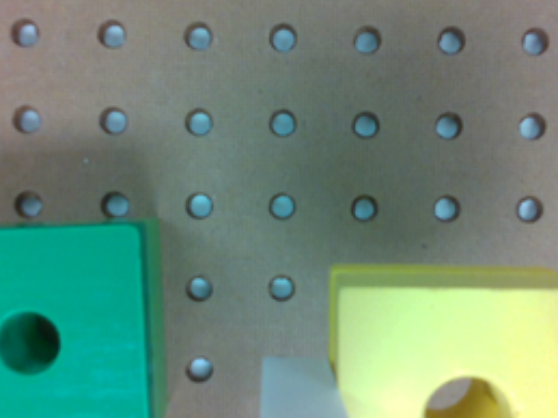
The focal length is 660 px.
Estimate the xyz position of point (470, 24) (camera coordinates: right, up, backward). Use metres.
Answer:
(0.058, 0.056, -0.199)

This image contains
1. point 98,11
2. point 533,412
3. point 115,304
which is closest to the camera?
point 533,412

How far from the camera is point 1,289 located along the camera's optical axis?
0.566 feet

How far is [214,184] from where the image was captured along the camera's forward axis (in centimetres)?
20.1

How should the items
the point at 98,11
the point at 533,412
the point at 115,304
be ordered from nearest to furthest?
1. the point at 533,412
2. the point at 115,304
3. the point at 98,11

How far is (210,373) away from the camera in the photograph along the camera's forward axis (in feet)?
0.677

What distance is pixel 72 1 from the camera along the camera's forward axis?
19.8 cm

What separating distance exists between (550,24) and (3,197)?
173 mm

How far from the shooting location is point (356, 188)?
20.2 centimetres

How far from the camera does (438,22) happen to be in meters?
0.199

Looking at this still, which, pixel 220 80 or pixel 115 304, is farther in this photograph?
pixel 220 80

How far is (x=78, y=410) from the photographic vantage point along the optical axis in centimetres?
17.5

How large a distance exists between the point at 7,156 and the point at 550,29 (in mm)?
168

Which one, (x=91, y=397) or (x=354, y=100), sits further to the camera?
(x=354, y=100)

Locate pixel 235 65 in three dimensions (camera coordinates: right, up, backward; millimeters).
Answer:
(-13, 43, -199)

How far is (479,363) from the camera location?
0.392 ft

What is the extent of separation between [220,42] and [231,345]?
93mm

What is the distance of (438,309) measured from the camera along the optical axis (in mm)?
119

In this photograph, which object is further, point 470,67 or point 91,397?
point 470,67

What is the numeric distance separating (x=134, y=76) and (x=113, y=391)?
9.0cm

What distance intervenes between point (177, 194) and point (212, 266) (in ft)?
0.079

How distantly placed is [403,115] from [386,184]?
2.2cm

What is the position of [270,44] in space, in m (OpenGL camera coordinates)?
(-0.003, 0.050, -0.199)
